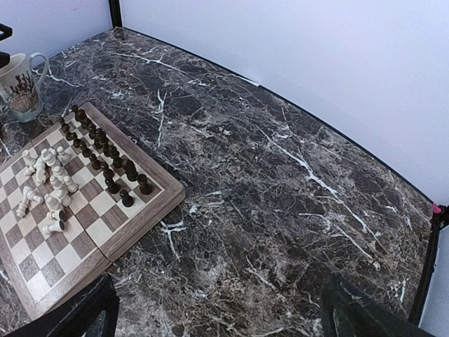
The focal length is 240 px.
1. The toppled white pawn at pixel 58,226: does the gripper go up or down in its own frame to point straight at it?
In the gripper frame, pointing straight at the toppled white pawn at pixel 58,226 requires the gripper to move down.
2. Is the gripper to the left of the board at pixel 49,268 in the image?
no
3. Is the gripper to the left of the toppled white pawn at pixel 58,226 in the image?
no
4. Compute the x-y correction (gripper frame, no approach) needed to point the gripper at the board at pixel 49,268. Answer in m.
The alignment correction needed for the board at pixel 49,268 in the end effector's frame is 0.222 meters left and 0.135 meters down.
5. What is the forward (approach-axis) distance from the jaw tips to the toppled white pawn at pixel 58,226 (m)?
The toppled white pawn at pixel 58,226 is 0.143 meters ahead.
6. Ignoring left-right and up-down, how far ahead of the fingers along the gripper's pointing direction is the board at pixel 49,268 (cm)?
About 10.1 centimeters, forward only.
